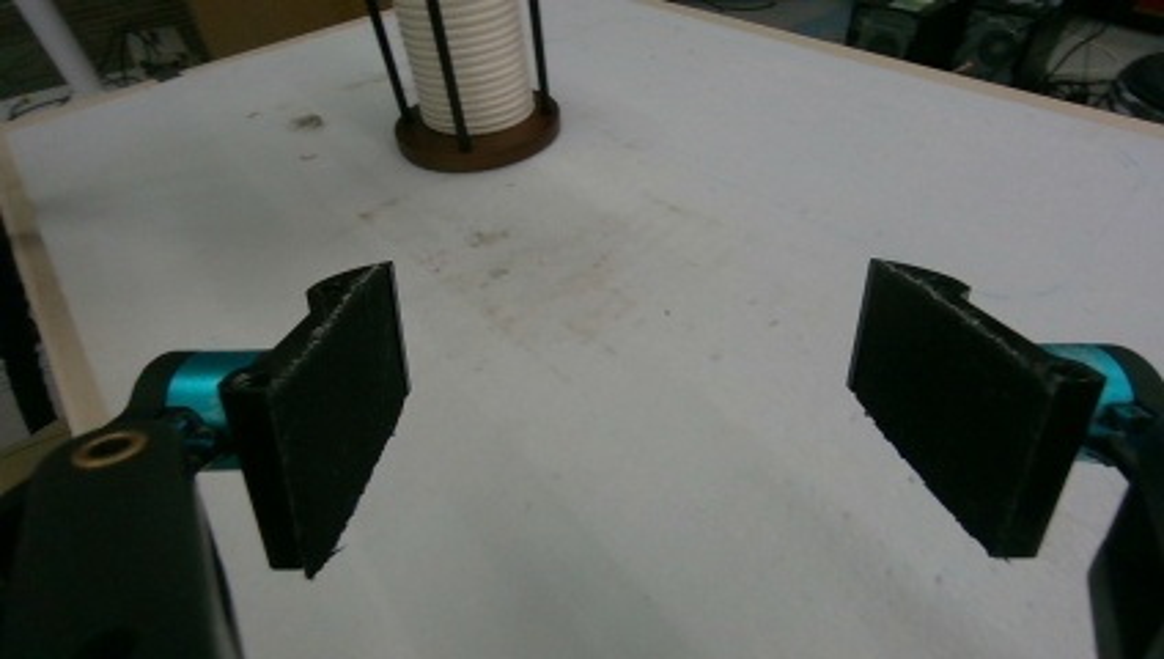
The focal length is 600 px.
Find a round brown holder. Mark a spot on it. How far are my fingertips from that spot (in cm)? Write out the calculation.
Where the fingertips would meet: pixel (628, 363), depth ≈ 11.2 cm
Round brown holder: pixel (429, 146), depth ≈ 35.9 cm
Ahead = object depth - fingertip depth = 35.9 - 11.2 = 24.7 cm
Right of the fingertips ≈ -10.0 cm
Down from the fingertips ≈ -11.6 cm
Straight-line distance = √(ahead² + right² + down²) = √(24.7² + (-10.0)² + (-11.6)²) = 29.1 cm
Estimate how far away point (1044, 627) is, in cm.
16.2
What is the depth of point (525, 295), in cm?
27.2
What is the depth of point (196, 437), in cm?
7.6
